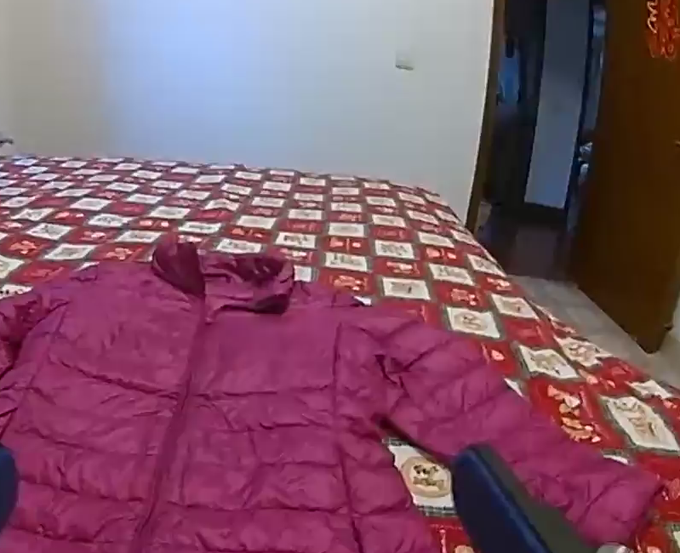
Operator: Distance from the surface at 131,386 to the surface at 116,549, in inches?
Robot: 8.0 in
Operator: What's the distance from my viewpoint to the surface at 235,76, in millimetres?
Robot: 2387 mm
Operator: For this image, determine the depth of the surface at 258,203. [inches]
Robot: 50.3 in
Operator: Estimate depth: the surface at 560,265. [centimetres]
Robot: 348.6 cm
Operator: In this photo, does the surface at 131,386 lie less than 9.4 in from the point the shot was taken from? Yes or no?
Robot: no
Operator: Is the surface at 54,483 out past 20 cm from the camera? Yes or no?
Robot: yes
